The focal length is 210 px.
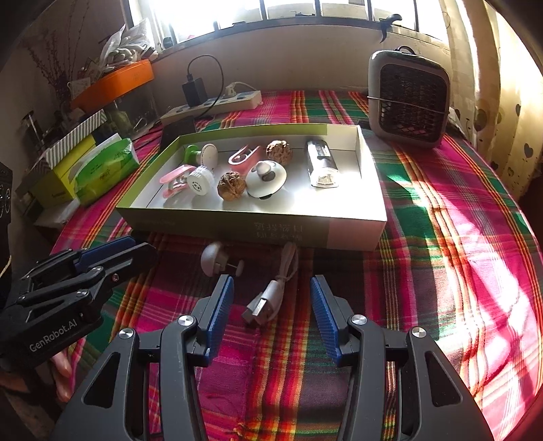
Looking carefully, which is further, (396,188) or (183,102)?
(183,102)

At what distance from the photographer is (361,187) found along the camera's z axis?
18.7 cm

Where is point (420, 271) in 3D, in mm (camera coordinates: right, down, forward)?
(113, 33, 126)

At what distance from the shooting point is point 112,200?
257 millimetres

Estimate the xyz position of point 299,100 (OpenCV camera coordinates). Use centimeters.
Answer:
(6.5, -28.3, 40.0)

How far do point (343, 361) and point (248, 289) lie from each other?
0.295 ft

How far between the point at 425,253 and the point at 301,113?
319 millimetres

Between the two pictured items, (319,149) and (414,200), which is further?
(319,149)

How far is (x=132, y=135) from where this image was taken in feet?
1.52

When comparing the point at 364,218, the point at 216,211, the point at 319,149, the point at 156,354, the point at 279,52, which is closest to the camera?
the point at 156,354

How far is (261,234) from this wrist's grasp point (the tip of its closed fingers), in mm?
39

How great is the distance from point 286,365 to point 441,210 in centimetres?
19.7

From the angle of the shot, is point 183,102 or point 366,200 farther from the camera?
point 183,102

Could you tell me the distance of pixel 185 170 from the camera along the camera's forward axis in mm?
214

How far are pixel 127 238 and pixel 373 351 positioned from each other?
0.18 metres

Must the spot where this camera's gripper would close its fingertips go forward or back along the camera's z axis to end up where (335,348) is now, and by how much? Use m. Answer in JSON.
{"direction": "back", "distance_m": 0.062}

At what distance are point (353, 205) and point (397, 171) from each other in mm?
90

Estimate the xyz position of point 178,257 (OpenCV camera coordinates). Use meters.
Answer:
(-0.080, 0.026, 0.168)

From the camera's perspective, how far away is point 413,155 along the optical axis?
0.22 m

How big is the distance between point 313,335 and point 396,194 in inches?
6.07

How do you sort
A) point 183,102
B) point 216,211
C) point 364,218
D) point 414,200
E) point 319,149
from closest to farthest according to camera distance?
point 364,218 < point 216,211 < point 414,200 < point 319,149 < point 183,102

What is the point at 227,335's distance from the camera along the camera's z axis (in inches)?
4.80

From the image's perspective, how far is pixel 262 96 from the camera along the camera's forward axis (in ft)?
1.49

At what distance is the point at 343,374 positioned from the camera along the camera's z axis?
9.5 centimetres

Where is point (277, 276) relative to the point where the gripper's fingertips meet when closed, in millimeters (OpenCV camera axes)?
(3, -4, 10)

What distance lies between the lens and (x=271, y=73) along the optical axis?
454 mm

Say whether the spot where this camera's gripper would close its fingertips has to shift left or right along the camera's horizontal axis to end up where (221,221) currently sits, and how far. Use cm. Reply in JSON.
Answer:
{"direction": "left", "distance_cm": 3.7}
